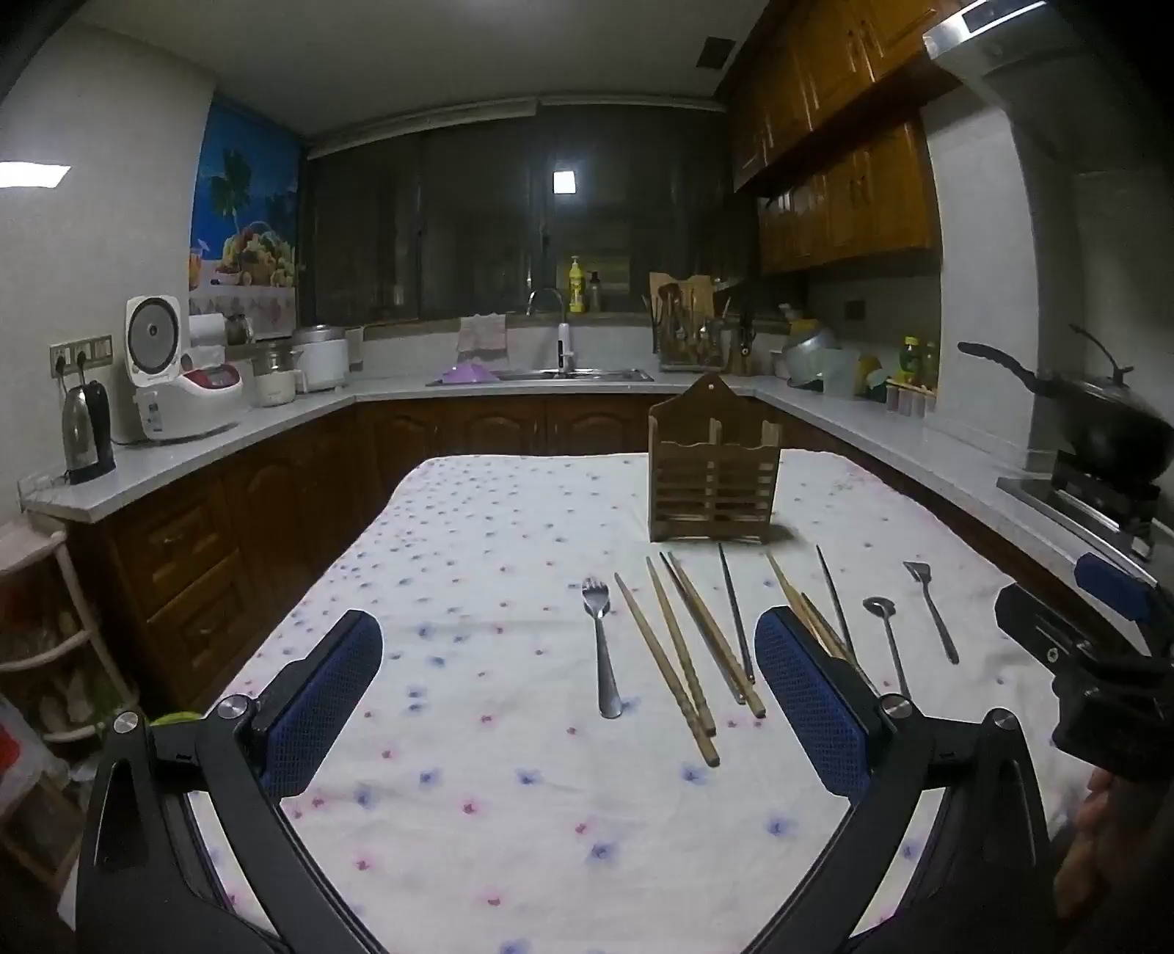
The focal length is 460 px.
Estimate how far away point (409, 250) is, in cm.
201.1
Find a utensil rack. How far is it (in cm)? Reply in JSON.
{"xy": [690, 331], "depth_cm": 173.2}
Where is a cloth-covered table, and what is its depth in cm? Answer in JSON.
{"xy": [478, 734], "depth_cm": 25.0}
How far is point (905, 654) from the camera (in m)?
0.277
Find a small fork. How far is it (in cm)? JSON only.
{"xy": [930, 613], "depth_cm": 31.7}
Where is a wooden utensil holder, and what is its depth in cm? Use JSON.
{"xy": [714, 478], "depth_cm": 47.4}
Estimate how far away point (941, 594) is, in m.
0.340
